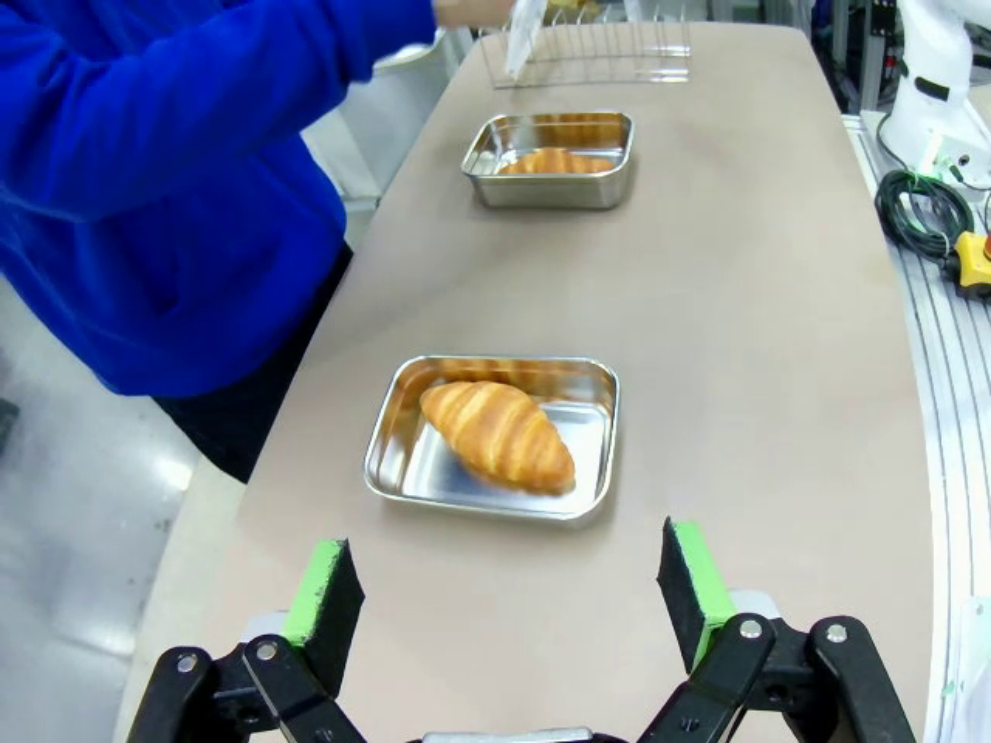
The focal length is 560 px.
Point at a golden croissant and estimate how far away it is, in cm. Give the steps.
Location: (490, 421)
Edge pixels: (457, 382), (549, 491)
Size in the image = √((549 - 457)² + (491 - 382)²) = 143 px
Real size ≈ 11.4 cm
Distance = focal length · real size / size in the image = 560 · 11.4 / 143 = 44.6 cm
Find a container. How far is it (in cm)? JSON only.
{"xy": [600, 132], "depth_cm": 61.4}
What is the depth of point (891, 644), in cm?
29.2
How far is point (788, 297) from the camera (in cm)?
46.7
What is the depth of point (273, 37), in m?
0.313
